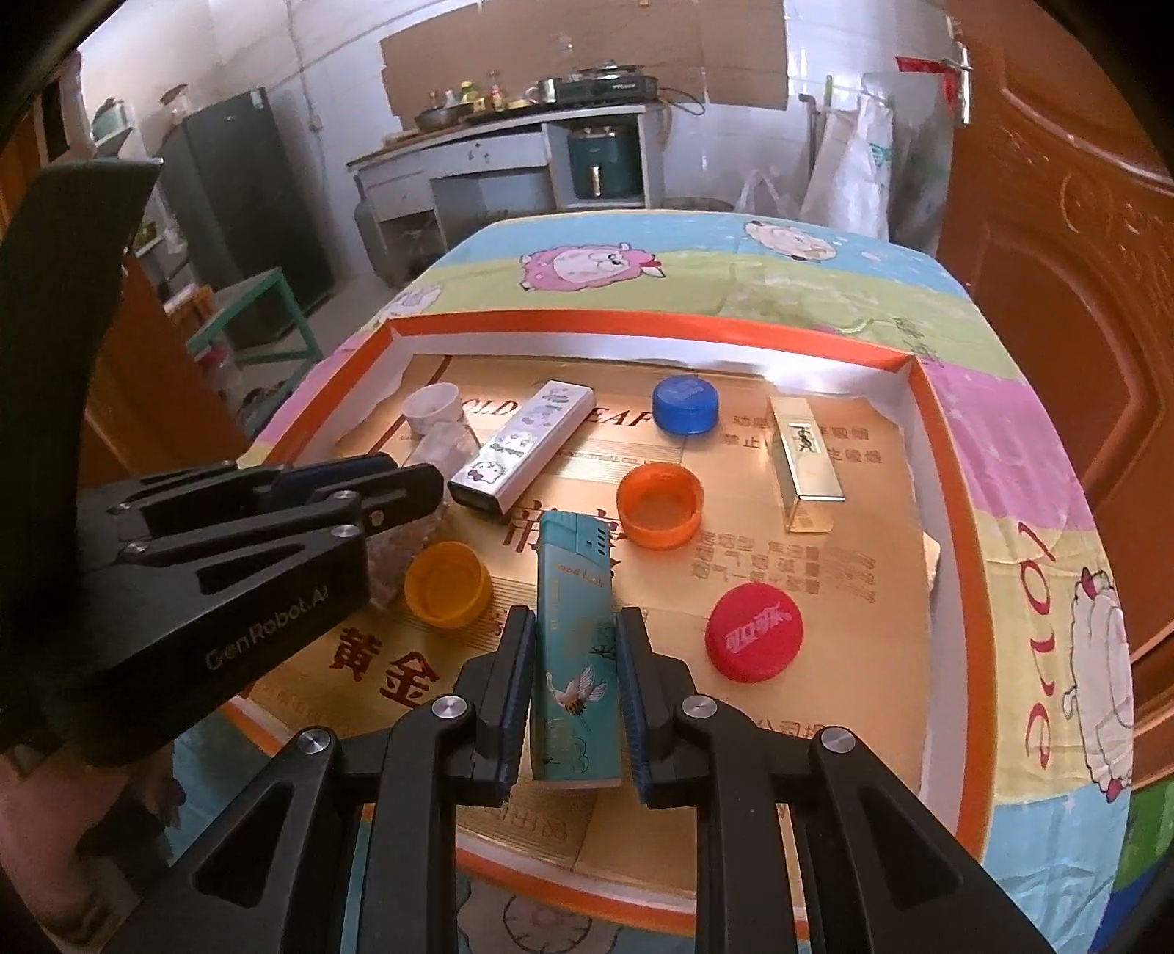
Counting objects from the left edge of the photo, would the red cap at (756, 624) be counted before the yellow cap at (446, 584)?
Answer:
No.
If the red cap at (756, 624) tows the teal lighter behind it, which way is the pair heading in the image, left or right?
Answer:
Right.
